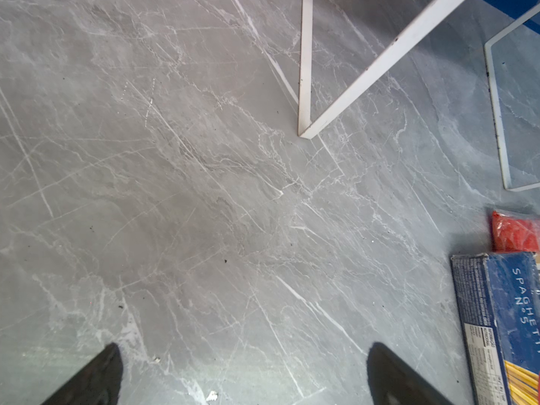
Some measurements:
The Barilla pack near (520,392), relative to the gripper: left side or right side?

right

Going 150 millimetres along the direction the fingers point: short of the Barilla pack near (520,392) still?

No.

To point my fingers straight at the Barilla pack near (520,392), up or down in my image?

down

